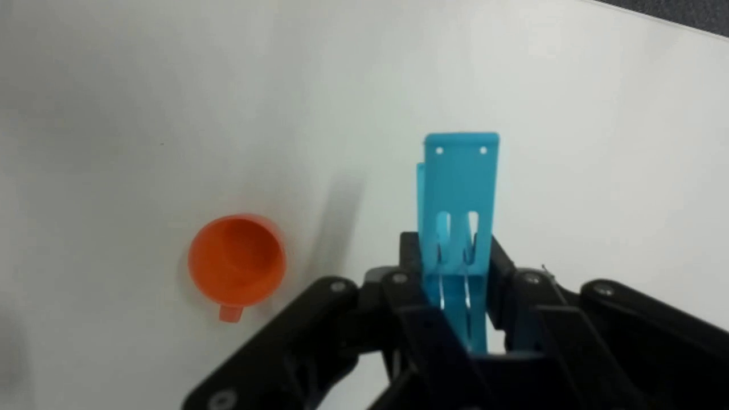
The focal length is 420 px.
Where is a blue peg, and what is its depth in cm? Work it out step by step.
Location: (460, 182)
Edge pixels: (420, 239), (491, 243)
Span in pixels = sqrt((491 - 420)**2 + (243 - 239)**2) = 71 px
Physical span ~ 2.4 cm
Distance from the camera = focal length * physical span / span in pixels = 420 * 2.4 / 71 = 14.2 cm
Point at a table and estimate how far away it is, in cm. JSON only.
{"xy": [598, 142], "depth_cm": 29.6}
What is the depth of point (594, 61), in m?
0.285
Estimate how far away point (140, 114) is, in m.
0.275
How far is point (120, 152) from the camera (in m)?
0.279
